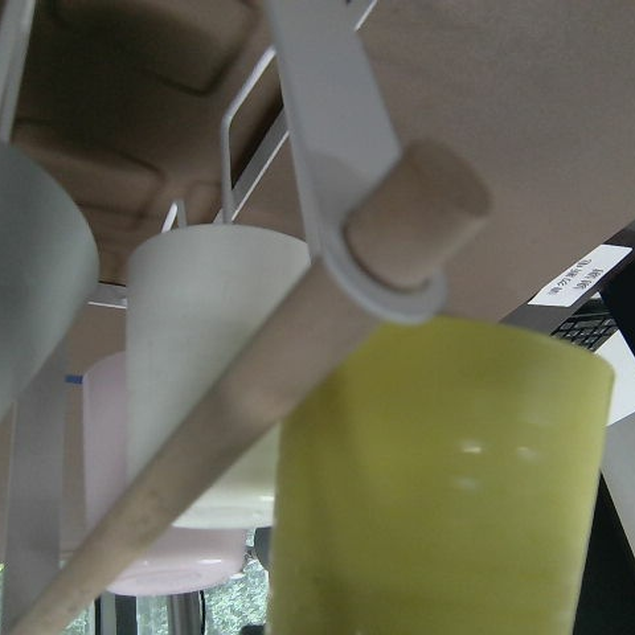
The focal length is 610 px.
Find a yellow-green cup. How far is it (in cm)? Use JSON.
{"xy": [441, 462], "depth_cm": 11.0}
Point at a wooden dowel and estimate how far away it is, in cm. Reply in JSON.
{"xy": [316, 324], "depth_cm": 8.5}
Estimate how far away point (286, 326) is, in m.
0.089
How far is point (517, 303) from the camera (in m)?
0.446
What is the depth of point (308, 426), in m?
0.125
